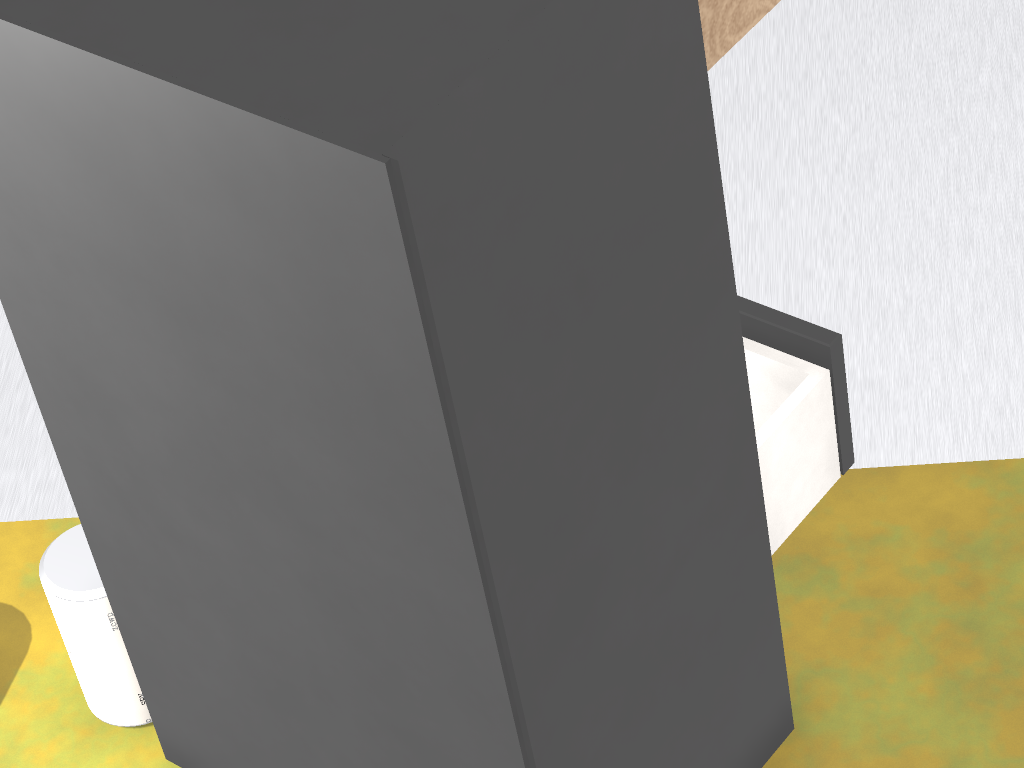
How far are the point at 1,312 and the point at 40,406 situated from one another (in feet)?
5.821

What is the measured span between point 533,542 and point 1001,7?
2181 mm

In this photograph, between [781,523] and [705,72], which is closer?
[705,72]

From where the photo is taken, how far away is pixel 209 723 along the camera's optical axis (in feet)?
5.521

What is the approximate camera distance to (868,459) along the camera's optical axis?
9.573 ft

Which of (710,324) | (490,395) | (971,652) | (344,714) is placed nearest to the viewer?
(490,395)

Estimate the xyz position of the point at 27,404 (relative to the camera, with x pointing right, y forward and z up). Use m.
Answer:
(-0.530, 3.176, -0.022)

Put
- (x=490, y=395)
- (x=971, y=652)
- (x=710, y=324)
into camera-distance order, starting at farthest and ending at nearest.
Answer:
(x=971, y=652) > (x=710, y=324) > (x=490, y=395)

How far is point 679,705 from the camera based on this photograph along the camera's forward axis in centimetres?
157.3

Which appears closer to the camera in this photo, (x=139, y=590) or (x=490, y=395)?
(x=490, y=395)

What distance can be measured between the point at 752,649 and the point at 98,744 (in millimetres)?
423

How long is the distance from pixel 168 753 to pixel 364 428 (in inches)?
18.29

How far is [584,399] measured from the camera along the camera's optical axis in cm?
138.7

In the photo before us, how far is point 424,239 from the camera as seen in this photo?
4.063ft

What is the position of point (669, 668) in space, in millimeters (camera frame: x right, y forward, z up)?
(84, 1550, -152)

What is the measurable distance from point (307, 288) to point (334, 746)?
37.6 centimetres

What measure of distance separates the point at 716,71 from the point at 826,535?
168.2cm

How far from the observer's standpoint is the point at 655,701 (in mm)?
1549

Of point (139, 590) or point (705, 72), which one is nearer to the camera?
point (705, 72)

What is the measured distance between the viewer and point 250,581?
5.026 ft

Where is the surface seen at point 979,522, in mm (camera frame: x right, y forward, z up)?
(290, 1799, -86)

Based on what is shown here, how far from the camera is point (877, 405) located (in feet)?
9.753

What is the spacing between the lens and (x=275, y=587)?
1518mm
